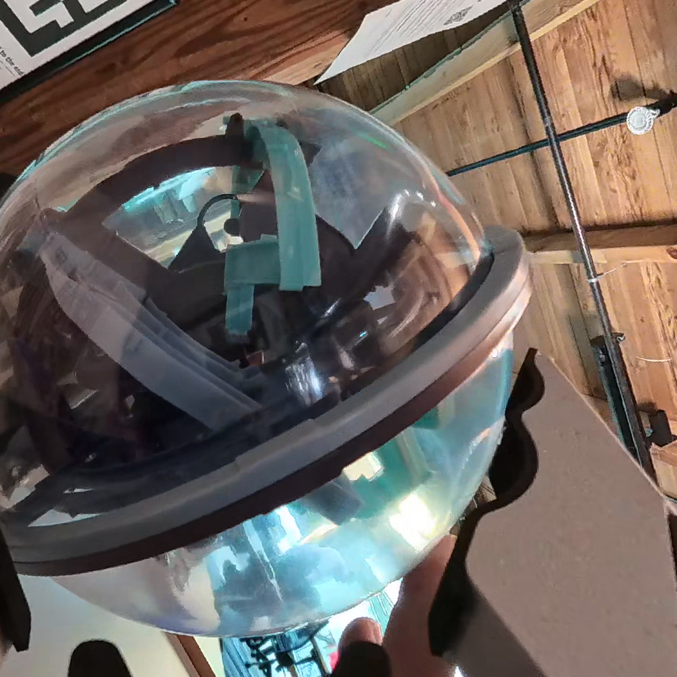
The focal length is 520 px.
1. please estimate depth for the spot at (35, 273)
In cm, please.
The depth is 10.2 cm.
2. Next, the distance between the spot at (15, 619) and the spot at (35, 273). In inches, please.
Straight line: 2.7 in.
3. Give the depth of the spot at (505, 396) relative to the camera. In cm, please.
12.6 cm.
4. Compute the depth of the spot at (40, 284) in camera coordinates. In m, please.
It's roughly 0.101 m from the lens.
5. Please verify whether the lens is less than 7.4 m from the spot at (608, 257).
Yep.
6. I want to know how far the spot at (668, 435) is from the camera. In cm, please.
Estimated at 344.1 cm.
